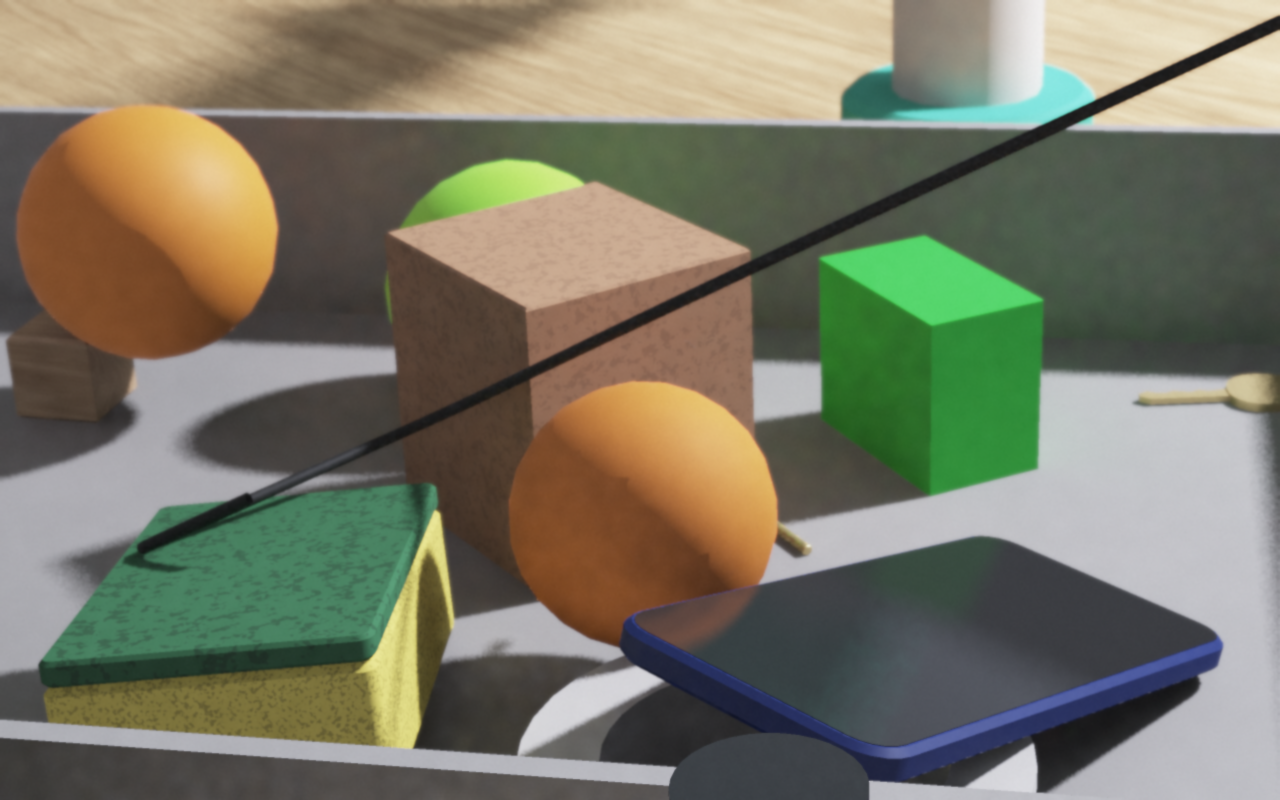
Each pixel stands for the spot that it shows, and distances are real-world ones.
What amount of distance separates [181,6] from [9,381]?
53.2cm

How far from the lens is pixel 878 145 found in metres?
0.77

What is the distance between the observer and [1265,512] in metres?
0.66

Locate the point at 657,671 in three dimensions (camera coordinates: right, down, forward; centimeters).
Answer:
(0.4, 5.7, 49.5)

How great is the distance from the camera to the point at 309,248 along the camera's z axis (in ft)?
2.70

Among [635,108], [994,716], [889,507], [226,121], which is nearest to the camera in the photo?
[994,716]

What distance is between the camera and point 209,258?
706 millimetres

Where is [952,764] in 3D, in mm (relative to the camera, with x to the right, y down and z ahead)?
(67, 78, 504)

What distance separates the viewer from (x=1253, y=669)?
0.58 meters

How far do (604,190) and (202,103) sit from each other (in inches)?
18.37

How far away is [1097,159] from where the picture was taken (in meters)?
0.76

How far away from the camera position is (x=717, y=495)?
21.45 inches

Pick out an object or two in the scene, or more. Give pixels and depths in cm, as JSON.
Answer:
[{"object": "phone", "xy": [921, 652], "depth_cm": 52.1}]

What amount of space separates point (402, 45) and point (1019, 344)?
58.0 centimetres

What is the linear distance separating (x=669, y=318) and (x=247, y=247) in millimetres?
159

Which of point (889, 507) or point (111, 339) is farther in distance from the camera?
point (111, 339)

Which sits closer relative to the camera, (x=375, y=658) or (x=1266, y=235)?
(x=375, y=658)

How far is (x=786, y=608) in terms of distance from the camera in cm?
53.0
